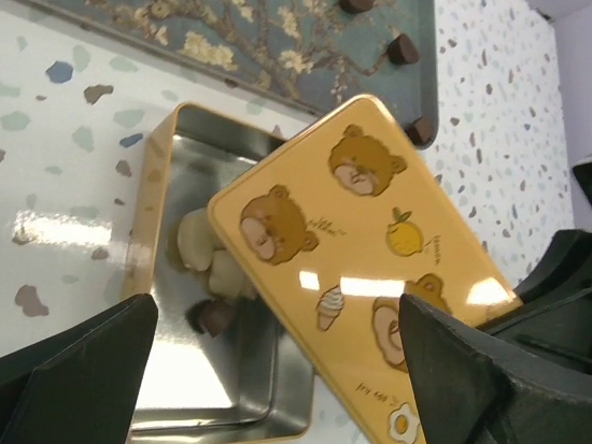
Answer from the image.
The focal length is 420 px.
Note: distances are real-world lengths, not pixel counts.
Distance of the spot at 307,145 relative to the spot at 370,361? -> The segment joining the spot at 370,361 and the spot at 307,145 has a length of 12.1 cm.
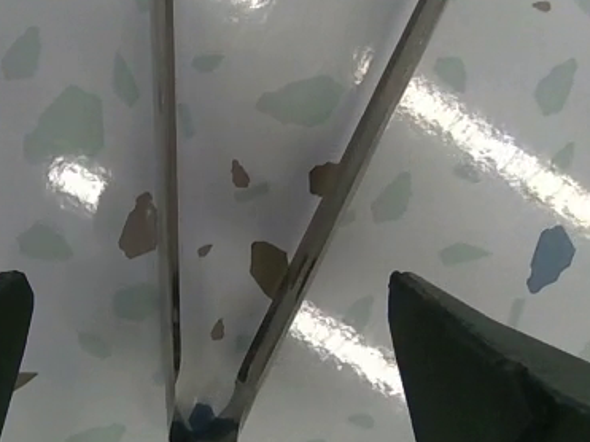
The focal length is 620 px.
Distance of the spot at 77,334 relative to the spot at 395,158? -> The segment joining the spot at 395,158 and the spot at 77,334 has a length of 11.3 cm.
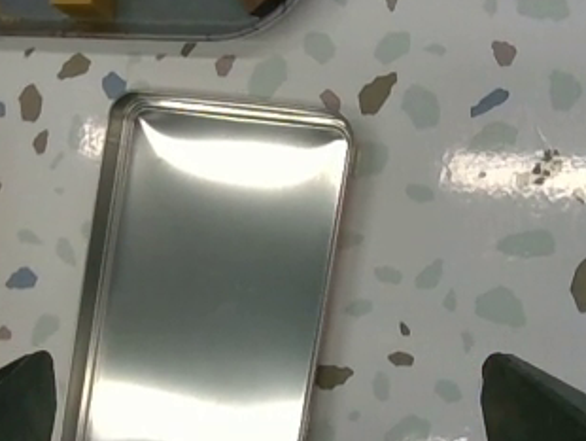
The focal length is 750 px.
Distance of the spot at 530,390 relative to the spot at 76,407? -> The segment joining the spot at 76,407 and the spot at 530,390 has a length of 27.9 cm.
